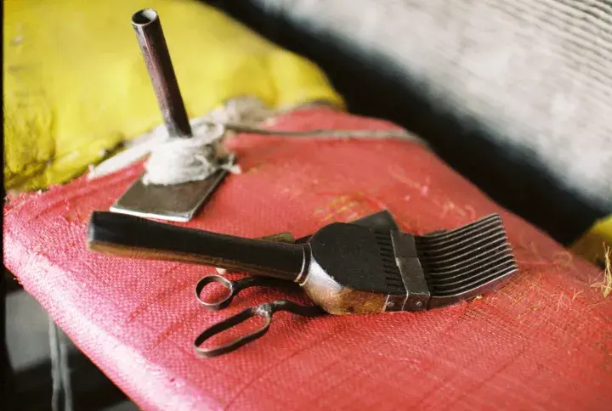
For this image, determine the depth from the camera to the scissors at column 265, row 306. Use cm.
52.8 centimeters
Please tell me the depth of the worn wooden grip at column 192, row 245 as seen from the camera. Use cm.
49.9 centimeters
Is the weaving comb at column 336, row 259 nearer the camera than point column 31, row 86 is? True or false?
true
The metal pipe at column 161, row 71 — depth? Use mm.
609 millimeters
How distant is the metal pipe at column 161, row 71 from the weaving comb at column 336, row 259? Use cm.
19.1 centimeters
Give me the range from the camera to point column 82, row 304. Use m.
0.561 meters
